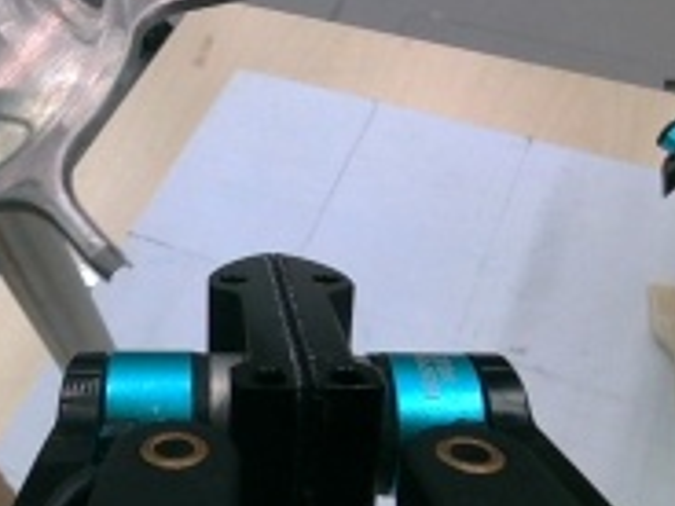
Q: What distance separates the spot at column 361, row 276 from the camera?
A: ~0.58 metres
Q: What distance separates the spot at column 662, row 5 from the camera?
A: ~1.69 metres
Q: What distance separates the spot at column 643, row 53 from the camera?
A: ~1.61 metres
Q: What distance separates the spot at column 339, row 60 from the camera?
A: ~0.73 metres
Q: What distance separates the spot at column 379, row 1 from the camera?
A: ~1.71 metres
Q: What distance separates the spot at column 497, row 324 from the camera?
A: ~0.56 metres
